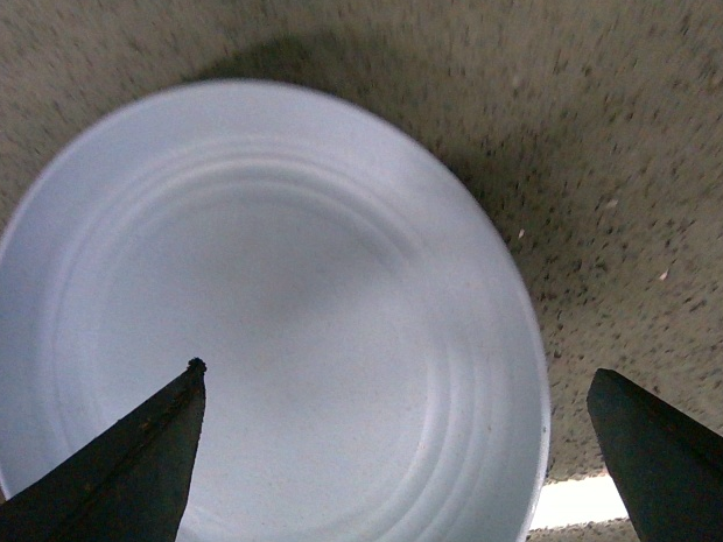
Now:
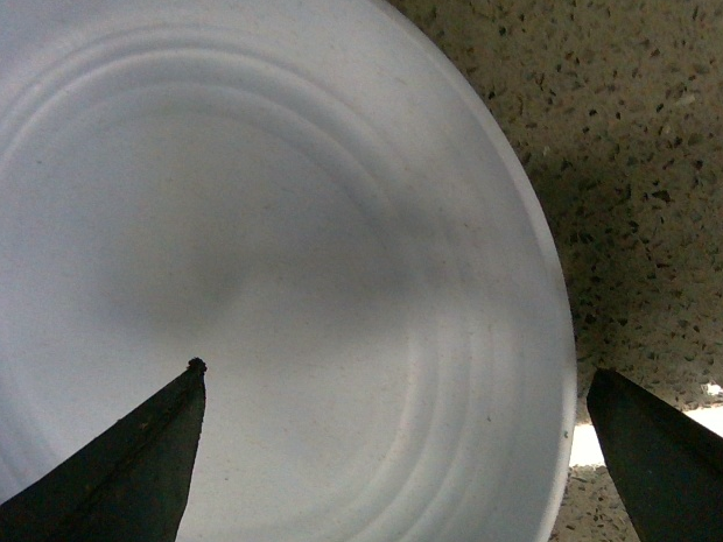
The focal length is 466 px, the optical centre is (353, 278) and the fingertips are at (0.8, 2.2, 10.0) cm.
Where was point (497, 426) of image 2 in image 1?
[496, 433]
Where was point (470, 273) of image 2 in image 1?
[470, 315]
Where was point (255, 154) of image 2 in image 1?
[305, 230]
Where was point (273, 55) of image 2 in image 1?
[313, 160]
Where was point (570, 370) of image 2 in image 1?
[544, 378]
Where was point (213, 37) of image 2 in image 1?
[276, 151]
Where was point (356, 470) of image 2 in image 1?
[387, 476]
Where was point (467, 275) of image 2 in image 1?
[468, 317]
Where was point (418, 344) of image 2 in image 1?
[434, 372]
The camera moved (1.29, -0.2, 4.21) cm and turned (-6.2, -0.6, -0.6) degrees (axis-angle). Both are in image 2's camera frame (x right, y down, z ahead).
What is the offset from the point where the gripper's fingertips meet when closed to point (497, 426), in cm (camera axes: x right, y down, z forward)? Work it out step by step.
Same point in image 1: (496, 433)
Lens distortion: small
With the camera's turn undone = (496, 433) rotated by (6.2, 0.6, 0.6) degrees = (496, 381)
Parallax in y = 381 − 426 = -45 px
Pixels from centre = 381 − 278 = 103 px
Depth = (focal length × move down − pixels from centre × move ahead) / parallax = (466 × (-0.2) − 103 × 4.21) / (-45) = (-93.2 − 433.63) / (-45) = -526.83 / (-45) = 11.7 cm
Right of the camera = (x − centre x) × depth / focal length = (497 − 353) × 11.7 / 466 = 3.6 cm
Down from the camera = (y − centre y) × depth / focal length = (426 − 278) × 11.7 / 466 = 3.7 cm
Offset = (right, down, depth) − fingertips = (3.6, 3.7, 11.7) − (0.8, 2.2, 10.0) = (2.8, 1.5, 1.7) cm
Between the fingers? no
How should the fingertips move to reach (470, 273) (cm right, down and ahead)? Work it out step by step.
Same point in image 1: (470, 315)
Lens distortion: small
With the camera's turn undone = (470, 315) rotated by (6.2, 0.6, 0.6) degrees = (475, 266)
Parallax in y = 266 − 273 = -7 px, too small to triangulate
Depth by eye ≈ 11.3 cm
Right of the camera = (x − centre x) × depth / focal length = (470 − 353) × 11.3 / 466 = 2.8 cm
Down from the camera = (y − centre y) × depth / focal length = (273 − 278) × 11.3 / 466 = -0.1 cm
Offset = (right, down, depth) − fingertips = (2.8, -0.1, 11.3) − (0.8, 2.2, 10.0) = (2.0, -2.3, 1.3) cm
Between the fingers? no
